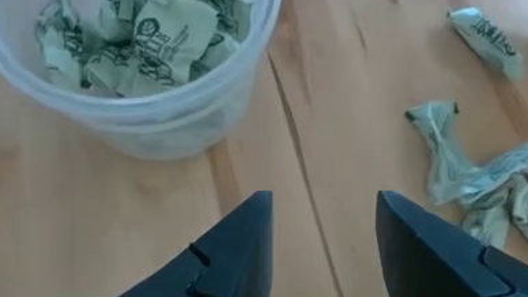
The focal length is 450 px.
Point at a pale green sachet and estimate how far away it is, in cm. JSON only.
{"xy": [478, 32], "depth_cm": 25.2}
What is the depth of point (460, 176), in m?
0.215
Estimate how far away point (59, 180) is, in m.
0.211
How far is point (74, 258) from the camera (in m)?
0.199
